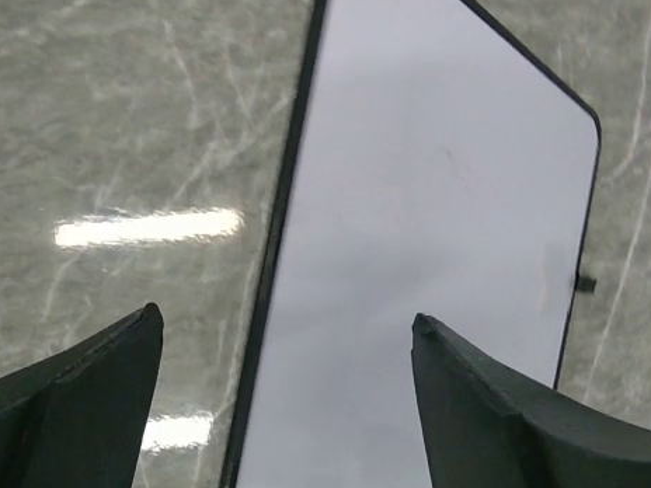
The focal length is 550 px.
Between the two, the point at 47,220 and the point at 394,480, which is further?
the point at 47,220

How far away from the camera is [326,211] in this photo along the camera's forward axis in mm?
227

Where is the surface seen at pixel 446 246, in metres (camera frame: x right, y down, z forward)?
(0.064, 0.001, 0.292)

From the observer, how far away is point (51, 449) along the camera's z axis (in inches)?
3.38

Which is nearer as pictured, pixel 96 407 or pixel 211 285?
pixel 96 407

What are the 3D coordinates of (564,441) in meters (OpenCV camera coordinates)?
(0.028, 0.023, 0.065)

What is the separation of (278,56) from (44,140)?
0.186m

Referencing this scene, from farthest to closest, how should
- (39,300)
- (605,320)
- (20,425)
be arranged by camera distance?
(605,320), (39,300), (20,425)

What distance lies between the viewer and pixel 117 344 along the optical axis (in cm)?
11.5

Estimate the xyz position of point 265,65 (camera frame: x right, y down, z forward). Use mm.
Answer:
(-46, -136, 421)

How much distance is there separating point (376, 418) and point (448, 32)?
0.648 feet

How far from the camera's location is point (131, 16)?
16.10 inches

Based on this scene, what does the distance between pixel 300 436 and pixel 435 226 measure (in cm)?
12.7

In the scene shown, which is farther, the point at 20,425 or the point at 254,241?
the point at 254,241

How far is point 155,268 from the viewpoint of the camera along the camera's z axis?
407mm

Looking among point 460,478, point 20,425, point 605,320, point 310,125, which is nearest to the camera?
point 20,425

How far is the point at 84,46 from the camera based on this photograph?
0.404 meters

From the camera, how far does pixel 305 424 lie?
0.220 m

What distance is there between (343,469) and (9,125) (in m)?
0.343

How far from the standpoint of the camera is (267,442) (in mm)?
206

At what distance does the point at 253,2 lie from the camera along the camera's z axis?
42.1cm

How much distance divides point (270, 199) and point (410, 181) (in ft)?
0.566

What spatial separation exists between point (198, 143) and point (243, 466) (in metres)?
0.273
